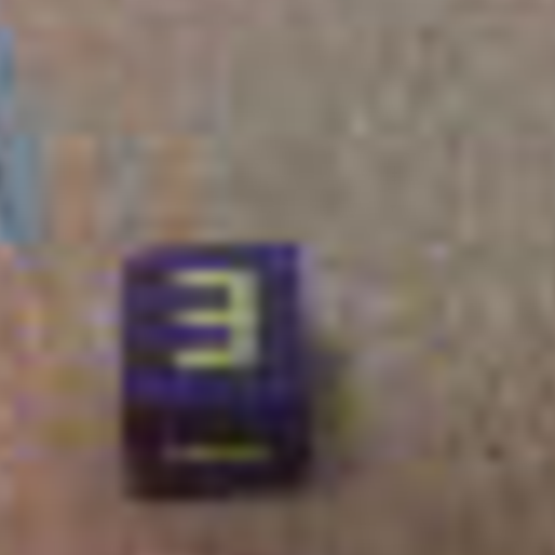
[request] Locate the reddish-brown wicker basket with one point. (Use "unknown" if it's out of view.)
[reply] unknown
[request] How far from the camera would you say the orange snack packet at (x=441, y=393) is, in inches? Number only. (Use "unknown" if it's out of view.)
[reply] unknown
[request] Tell me the distance from the viewpoint to the purple block at (x=223, y=372). In inches, please. Number only. (Use "unknown" if it's out of view.)
[reply] 10.3
